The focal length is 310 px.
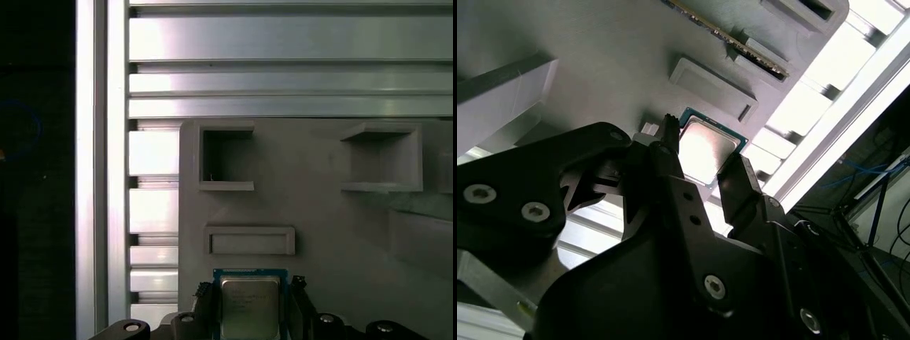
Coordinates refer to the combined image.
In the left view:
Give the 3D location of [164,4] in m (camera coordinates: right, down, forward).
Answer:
(-0.044, -0.117, 0.220)

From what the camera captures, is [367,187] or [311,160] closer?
[367,187]

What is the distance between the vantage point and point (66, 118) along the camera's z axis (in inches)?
42.75

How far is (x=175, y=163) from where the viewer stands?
0.217 m

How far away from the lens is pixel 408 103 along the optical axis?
0.215m

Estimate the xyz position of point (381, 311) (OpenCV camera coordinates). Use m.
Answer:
(0.104, 0.095, 0.206)

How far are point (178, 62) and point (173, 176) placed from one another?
3.15 inches

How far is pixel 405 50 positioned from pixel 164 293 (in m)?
0.240

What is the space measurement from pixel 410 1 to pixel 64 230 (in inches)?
45.10

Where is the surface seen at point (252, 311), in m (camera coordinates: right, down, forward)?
(0.013, 0.070, 0.152)

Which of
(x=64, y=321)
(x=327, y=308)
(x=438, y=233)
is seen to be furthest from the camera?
(x=64, y=321)

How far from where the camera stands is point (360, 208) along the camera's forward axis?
20.7 cm

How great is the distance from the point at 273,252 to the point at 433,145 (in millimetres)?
132

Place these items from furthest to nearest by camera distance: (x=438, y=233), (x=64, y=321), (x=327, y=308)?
(x=64, y=321) → (x=327, y=308) → (x=438, y=233)

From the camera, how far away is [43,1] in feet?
3.606

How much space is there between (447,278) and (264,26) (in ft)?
0.621

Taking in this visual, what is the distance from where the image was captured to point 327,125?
0.687 feet

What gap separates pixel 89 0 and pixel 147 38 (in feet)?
0.161

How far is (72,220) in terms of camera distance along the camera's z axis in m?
1.075

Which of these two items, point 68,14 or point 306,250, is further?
point 68,14

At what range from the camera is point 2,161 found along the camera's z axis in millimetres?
1086

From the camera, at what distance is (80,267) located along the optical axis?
8.51 inches

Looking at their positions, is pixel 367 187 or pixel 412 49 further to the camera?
pixel 412 49
